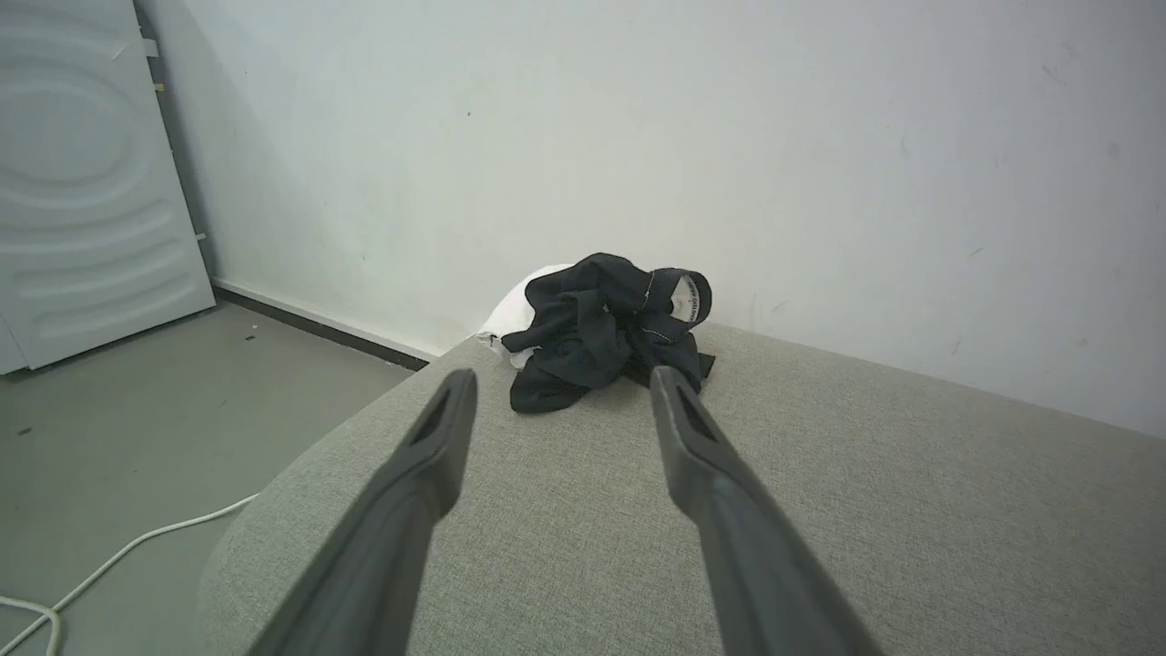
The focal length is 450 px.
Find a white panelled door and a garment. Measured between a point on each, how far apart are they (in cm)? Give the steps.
White panelled door: at (82, 182), depth ≈ 94.6 cm
Garment: at (607, 328), depth ≈ 35.3 cm
Gap in the image plane ≈ 116.6 cm
Depth gap = 94.6 − 35.3 = 59.3 cm
Distance = √(gap in the image plane² + depth gap²) = √(116.6² + 59.3²) = 130.8 cm
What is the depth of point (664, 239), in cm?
70.8
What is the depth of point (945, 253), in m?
0.56
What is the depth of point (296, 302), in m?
1.22
